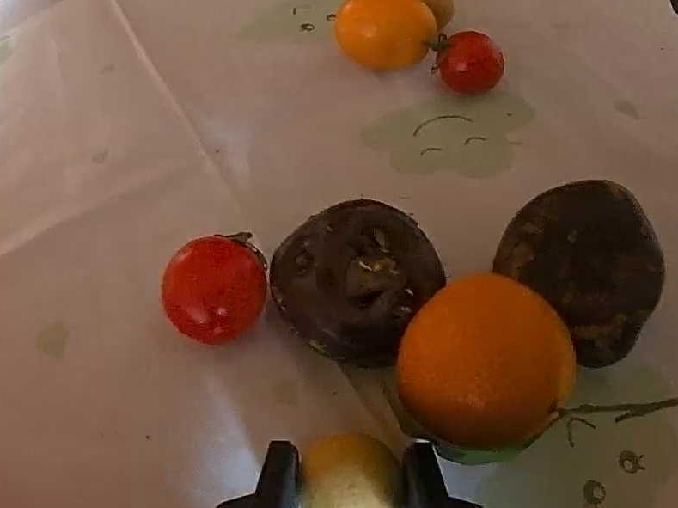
The orange located at (487, 357) has a width of 35 millimeters.
From the image, the width of the red tomato located at (215, 275) is estimated at 27 millimeters.
From the orange located at (487, 357) to the small yellow fruit located at (349, 473) it is 37 millimeters.
